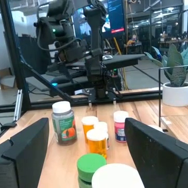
Is the large white-capped bottle @ (116, 176) inside 0.2 meters of the manipulator's finger tips? Return a boolean. Answer: True
